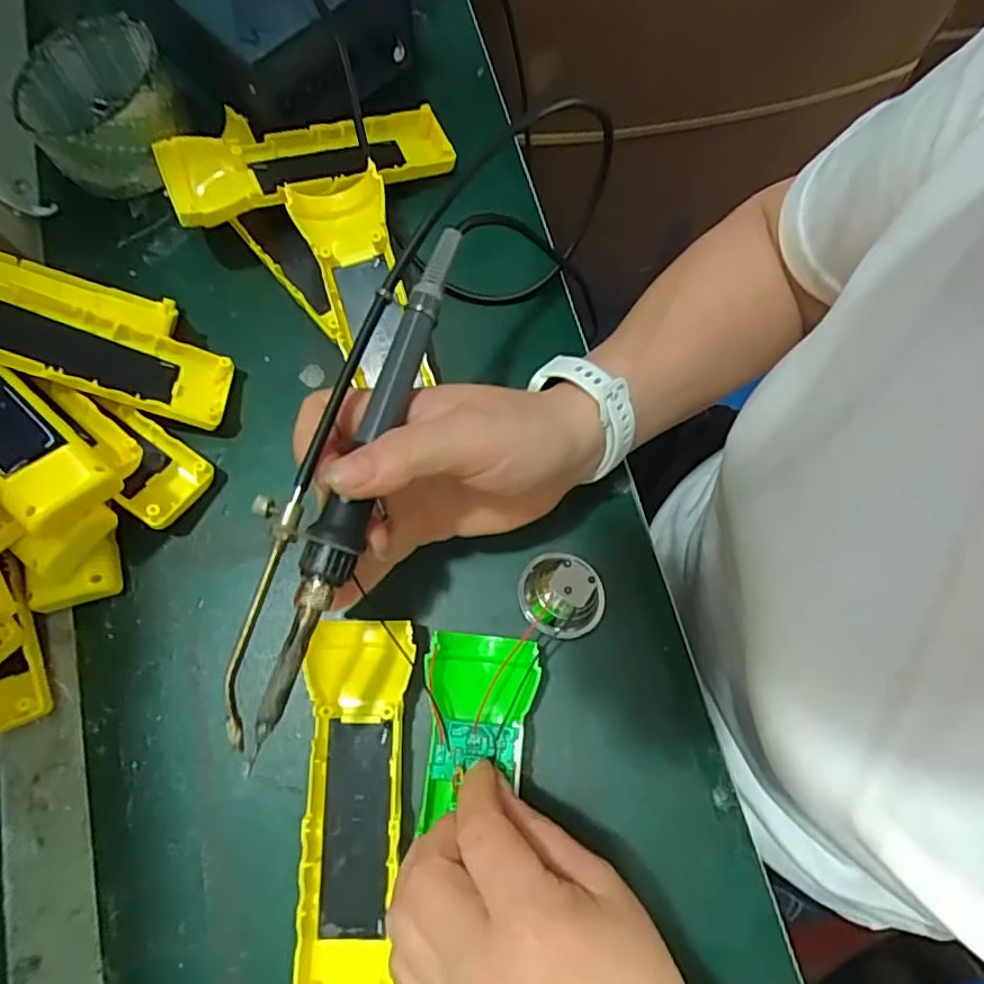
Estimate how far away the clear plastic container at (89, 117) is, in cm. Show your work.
Opposite edges: (116, 12), (116, 200)
True size ≈ 11.3 cm
Apparent size = 200 − 12 = 188 px
Focal length ≈ 640 px
Depth = focal length × true size ÷ apparent size = 640 × 11.3 ÷ 188 = 38.5 cm
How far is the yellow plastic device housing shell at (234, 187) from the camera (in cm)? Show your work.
Opposite edges: (162, 182), (437, 118)
True size ≈ 16.7 cm
Apparent size = √((437 − 162)² + (182 − 118)²) = 282 px
Depth = focal length × true size ÷ apparent size = 640 × 16.7 ÷ 282 = 37.9 cm
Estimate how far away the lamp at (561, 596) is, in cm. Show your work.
Opposite edges: (517, 596), (605, 596)
True size ≈ 4.3 cm
Apparent size = 605 − 517 = 88 px
Depth = focal length × true size ÷ apparent size = 640 × 4.3 ÷ 88 = 31.3 cm
